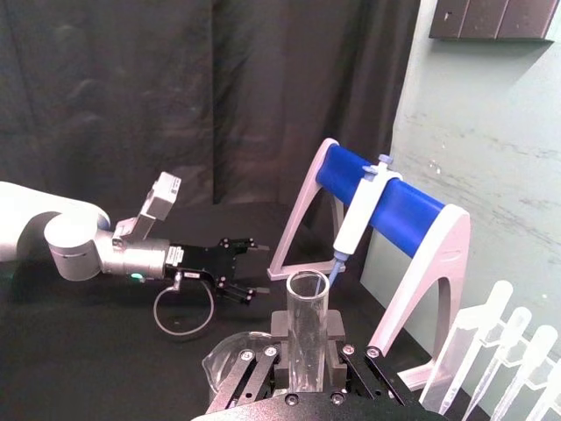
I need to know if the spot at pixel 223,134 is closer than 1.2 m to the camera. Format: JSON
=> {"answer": true}
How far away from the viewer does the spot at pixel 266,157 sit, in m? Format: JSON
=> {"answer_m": 0.934}
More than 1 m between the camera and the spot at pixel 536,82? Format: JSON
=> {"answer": false}
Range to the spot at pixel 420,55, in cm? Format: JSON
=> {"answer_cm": 85.9}
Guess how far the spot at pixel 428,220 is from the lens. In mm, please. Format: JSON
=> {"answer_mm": 379}
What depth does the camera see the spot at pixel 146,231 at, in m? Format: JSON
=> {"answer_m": 0.426}
